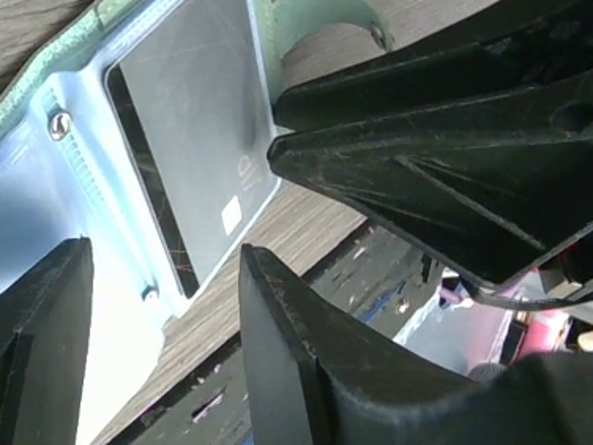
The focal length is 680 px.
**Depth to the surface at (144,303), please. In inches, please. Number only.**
7.5

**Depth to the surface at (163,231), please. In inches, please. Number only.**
7.2

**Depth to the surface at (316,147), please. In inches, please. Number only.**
7.8

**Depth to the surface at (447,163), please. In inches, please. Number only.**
7.9

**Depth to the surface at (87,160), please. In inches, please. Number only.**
5.9

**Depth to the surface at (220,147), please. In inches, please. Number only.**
7.6

